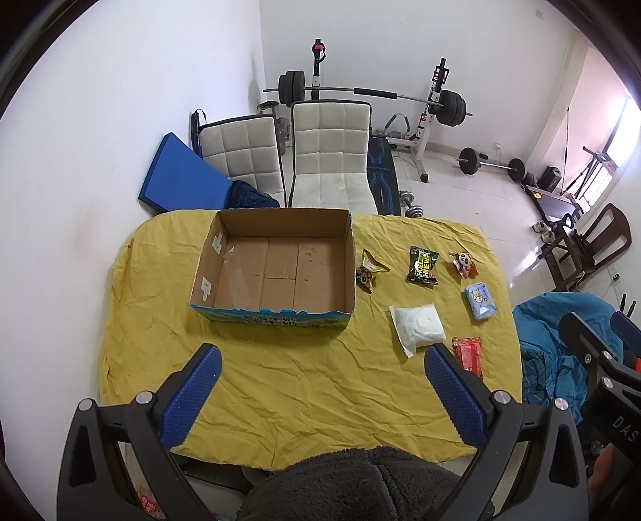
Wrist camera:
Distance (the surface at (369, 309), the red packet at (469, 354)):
27.8 cm
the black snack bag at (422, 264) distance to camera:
63.8 cm
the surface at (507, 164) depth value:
217.2 cm
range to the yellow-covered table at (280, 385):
48.9 cm
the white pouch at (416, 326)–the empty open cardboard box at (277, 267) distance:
36.8 cm
